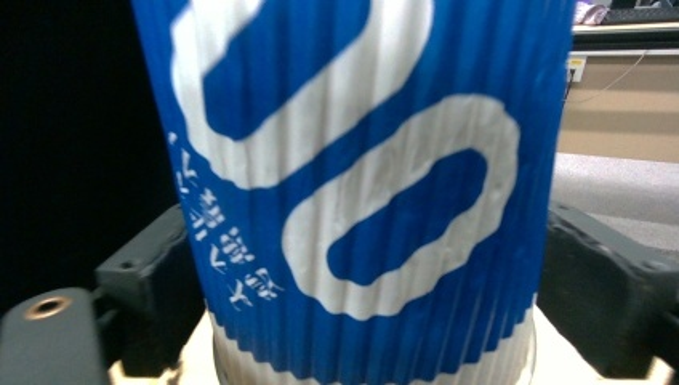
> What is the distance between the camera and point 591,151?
The depth is 123.6 cm.
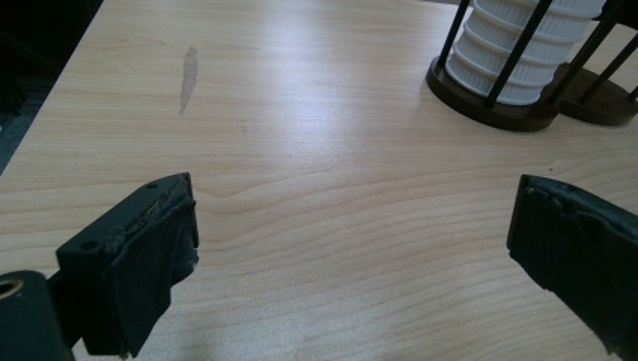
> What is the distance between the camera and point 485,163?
The depth is 20.9 cm.
